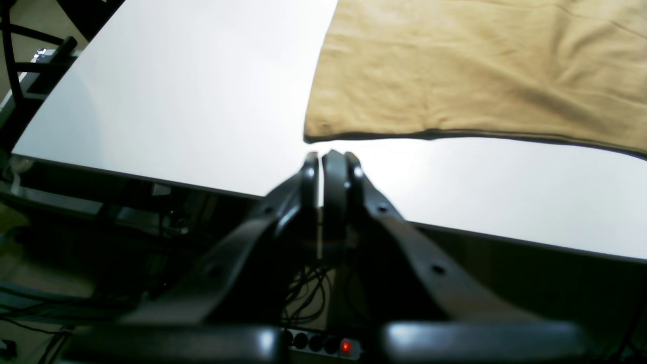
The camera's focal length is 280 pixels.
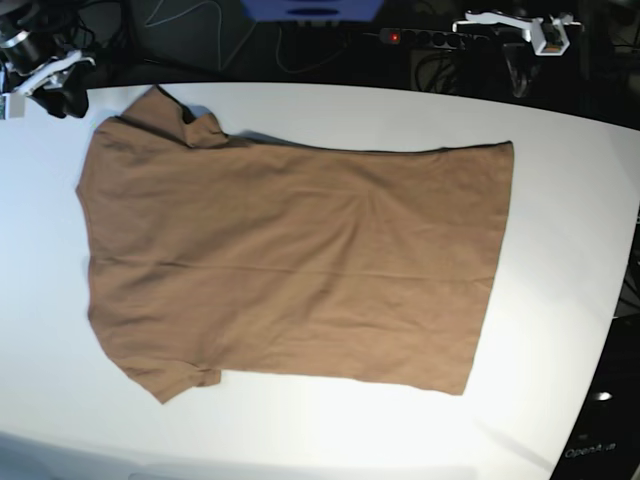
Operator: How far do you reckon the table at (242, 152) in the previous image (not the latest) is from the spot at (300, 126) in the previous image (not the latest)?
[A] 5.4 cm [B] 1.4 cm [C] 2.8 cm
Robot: A
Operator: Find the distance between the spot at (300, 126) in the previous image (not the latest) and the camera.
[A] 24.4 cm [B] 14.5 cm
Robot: A
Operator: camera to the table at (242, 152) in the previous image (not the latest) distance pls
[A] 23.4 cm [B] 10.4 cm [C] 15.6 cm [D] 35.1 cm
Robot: A
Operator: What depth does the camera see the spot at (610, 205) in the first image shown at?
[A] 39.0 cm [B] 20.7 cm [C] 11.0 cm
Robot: B
